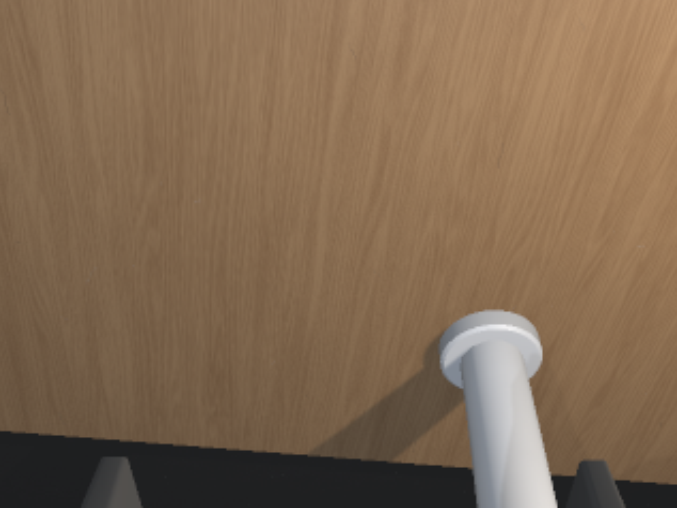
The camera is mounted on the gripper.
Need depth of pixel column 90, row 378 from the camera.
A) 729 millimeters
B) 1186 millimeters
A
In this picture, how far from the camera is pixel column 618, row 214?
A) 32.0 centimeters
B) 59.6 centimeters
B
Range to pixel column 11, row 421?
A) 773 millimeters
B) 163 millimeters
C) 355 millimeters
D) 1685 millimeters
A
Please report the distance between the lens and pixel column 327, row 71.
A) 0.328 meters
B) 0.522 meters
B
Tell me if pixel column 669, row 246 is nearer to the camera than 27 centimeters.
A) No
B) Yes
A
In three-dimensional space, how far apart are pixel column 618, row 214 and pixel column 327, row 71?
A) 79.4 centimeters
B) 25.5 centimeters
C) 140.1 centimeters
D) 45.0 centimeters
B
